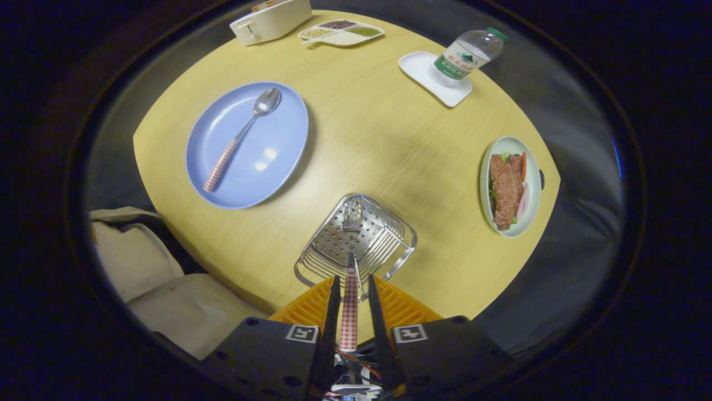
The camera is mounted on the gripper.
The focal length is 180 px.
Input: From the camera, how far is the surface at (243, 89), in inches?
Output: Approx. 6.8 in
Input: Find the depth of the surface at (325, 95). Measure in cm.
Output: Approx. 21.7 cm
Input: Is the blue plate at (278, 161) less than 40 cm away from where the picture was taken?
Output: Yes
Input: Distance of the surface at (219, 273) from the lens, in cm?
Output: Approx. 24.9 cm
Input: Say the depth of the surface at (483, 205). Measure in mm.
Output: Approx. 245 mm
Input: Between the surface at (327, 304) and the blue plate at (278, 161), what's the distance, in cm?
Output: Approx. 20.5 cm
